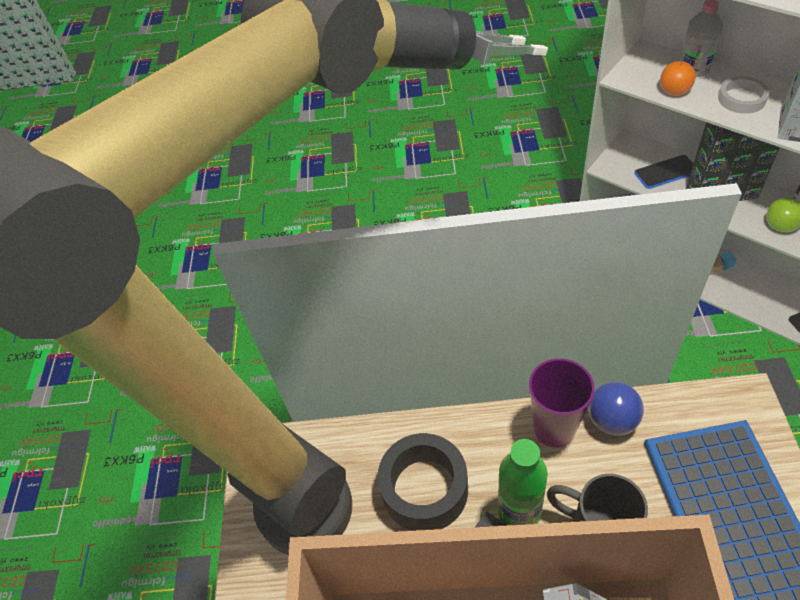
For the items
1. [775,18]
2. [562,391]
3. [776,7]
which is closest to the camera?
[562,391]

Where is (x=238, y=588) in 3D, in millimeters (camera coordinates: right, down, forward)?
(-191, 341, 831)

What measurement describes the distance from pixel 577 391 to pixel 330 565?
0.361 m

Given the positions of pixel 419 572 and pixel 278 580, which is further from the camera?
pixel 278 580

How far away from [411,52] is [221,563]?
24.68 inches

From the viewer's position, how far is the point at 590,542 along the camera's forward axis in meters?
0.681

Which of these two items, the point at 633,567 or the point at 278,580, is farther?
the point at 278,580

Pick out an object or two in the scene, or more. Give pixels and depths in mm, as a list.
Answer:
- cup [559, 395]: 895 mm

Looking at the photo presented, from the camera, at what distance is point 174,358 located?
49.9 cm

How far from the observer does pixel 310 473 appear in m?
0.751

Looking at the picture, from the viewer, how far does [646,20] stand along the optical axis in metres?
1.657

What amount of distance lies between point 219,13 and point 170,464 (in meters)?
2.084

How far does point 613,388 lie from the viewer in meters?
0.867

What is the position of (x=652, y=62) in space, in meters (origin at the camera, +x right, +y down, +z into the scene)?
(0.589, -0.554, 1.642)

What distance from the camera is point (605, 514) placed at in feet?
2.739

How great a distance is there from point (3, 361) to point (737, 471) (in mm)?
1932

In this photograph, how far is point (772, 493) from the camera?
0.817 meters

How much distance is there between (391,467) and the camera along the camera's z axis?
85.1 cm
